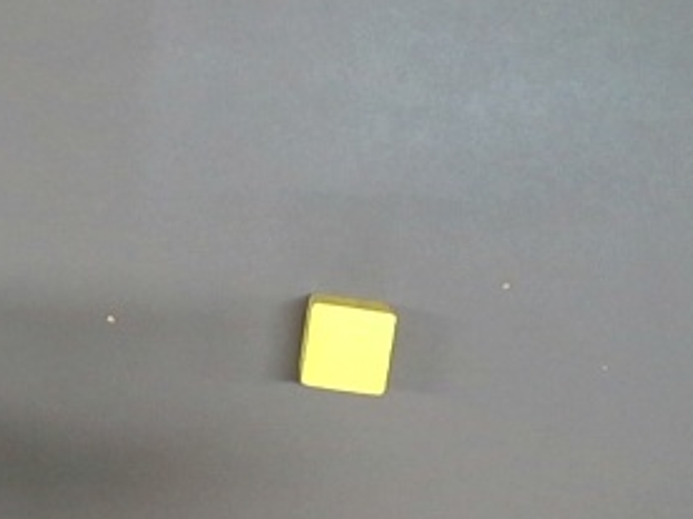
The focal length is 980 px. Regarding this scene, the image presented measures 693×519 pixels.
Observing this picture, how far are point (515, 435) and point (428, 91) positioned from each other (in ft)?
0.732

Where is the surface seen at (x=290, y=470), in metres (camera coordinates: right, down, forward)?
(-0.037, 0.138, 0.624)

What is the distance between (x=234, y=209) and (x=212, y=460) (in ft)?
0.534

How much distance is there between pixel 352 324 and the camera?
22.43 inches

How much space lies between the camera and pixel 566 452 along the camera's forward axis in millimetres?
634

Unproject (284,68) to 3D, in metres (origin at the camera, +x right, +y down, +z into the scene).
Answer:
(-0.038, -0.113, 0.600)

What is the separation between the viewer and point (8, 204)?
59.6cm

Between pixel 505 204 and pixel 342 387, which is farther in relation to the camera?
pixel 505 204

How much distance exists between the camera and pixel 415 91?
60.7cm

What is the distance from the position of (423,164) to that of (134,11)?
19.6cm

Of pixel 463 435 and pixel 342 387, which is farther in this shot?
pixel 463 435

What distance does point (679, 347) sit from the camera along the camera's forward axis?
0.631m

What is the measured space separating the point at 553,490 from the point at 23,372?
0.353 meters

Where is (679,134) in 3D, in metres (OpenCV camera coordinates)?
(0.198, -0.073, 0.618)

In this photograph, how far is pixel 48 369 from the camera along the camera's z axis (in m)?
0.608

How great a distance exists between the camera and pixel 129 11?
591mm

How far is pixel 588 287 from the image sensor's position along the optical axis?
24.58 inches

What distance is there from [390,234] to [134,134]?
0.169m

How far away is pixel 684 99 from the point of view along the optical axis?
2.023 feet

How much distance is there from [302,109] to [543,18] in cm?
15.1
